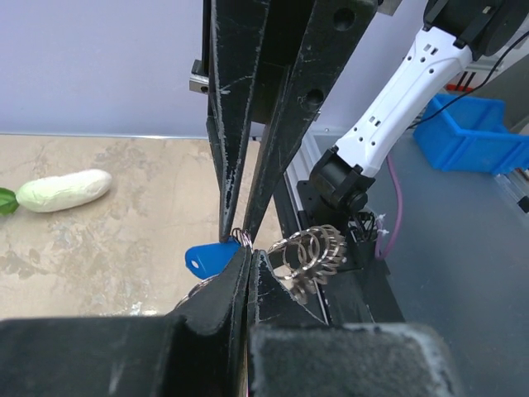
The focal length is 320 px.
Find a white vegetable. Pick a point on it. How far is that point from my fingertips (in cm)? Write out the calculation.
Where the fingertips would meet: pixel (251, 254), depth ≈ 14.8 cm
White vegetable: pixel (52, 193), depth ≈ 47.6 cm
Ahead = object depth - fingertip depth = 47.6 - 14.8 = 32.8 cm
Right of the fingertips ≈ -31.6 cm
Down from the fingertips ≈ -3.5 cm
Distance = √(ahead² + right² + down²) = √(32.8² + (-31.6)² + (-3.5)²) = 45.7 cm
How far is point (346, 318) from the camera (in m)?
0.463
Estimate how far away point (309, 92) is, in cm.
13.7
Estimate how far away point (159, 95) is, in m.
0.655
